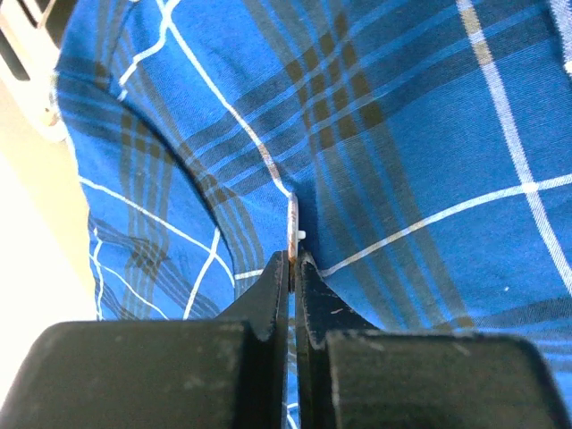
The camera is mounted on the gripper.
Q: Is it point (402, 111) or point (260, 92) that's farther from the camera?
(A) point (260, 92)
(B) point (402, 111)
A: (A) point (260, 92)
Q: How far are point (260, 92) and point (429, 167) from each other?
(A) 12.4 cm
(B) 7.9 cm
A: (B) 7.9 cm
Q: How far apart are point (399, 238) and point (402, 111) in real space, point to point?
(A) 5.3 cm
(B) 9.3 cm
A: (A) 5.3 cm
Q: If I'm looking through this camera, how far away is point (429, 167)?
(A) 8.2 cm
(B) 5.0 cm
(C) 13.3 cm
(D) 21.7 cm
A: (C) 13.3 cm
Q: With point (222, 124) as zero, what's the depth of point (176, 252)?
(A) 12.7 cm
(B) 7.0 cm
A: (B) 7.0 cm
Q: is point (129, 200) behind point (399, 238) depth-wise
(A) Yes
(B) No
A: (A) Yes
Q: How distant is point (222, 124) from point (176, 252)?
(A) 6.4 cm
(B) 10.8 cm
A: (B) 10.8 cm
